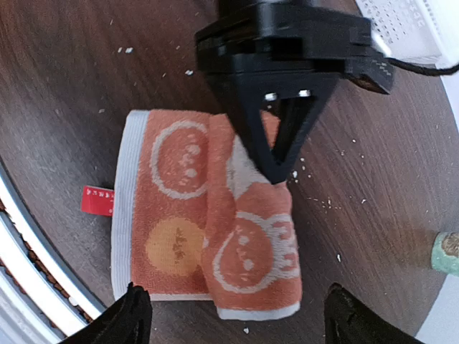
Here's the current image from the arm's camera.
If the gripper wants to line up with the basket at (419, 29), which way should it move laterally? Answer: right
Pretend the robot grabs the towel at (203, 231) and brings it to the basket at (419, 29). Does the gripper carry it left or right in the frame? Answer: right
Down or up in the picture: which way must the towel at (203, 231) go to end up at the basket at (419, 29)? Answer: up
Does moving the gripper forward 1.6 inches result in the fingertips passing the towel at (203, 231)? Reply YES or NO. Answer: NO
